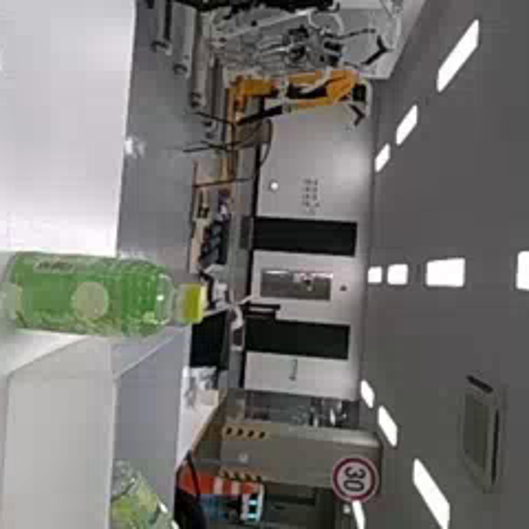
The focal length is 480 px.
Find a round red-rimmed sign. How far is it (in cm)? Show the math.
Position in the image: (353, 470)
Edges: (333, 479), (378, 479)
Span in pixels = 378 - 333 = 45 px
Actual span ≈ 44.0 cm
Distance = focal length * actual span / span in pixels = 480 * 44.0 / 45 = 469.3 cm
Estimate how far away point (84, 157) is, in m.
0.51
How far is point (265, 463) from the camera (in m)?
7.80
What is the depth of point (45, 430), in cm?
37.7
